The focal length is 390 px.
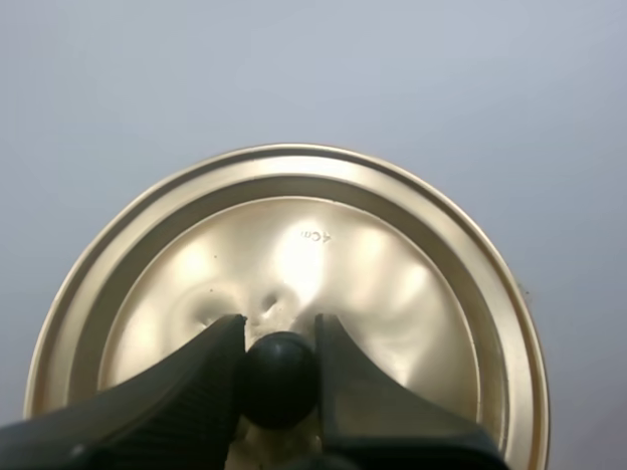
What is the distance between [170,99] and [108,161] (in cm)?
7.1

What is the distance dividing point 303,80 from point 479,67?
146mm

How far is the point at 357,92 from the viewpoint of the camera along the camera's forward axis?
31.7 cm

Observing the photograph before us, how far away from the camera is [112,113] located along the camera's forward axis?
1.032 feet

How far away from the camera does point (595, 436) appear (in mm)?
375

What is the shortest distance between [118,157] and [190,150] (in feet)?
0.193

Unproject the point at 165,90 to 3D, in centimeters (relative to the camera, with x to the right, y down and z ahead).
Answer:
(-11.8, -11.5, 31.3)

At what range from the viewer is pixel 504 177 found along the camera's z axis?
33.1 cm

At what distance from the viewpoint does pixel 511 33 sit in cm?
31.4

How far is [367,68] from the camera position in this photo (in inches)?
12.41

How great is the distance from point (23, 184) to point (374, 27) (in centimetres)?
31.1

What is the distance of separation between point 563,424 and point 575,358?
0.227 ft

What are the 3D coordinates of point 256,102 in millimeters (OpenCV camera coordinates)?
(-46, -107, 316)

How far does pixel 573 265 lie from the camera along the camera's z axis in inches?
13.66

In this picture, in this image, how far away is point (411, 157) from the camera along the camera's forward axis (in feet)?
1.064

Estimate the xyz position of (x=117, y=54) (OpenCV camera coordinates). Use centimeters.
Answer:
(-15.5, -14.3, 31.0)

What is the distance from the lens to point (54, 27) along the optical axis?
308 millimetres

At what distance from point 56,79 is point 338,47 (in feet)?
0.737
